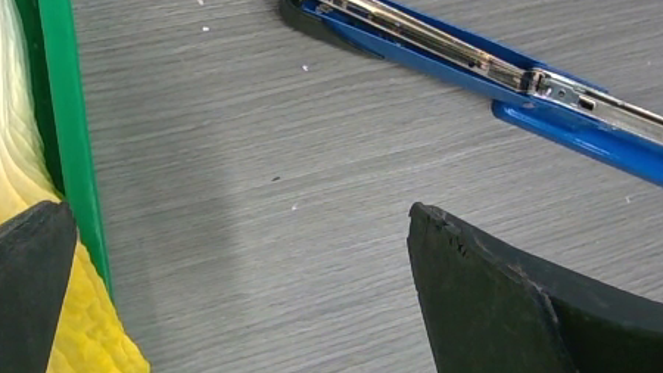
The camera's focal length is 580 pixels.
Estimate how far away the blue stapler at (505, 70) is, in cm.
30.0
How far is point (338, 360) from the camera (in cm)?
29.5
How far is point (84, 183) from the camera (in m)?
0.218
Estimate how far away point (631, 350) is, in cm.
6.5
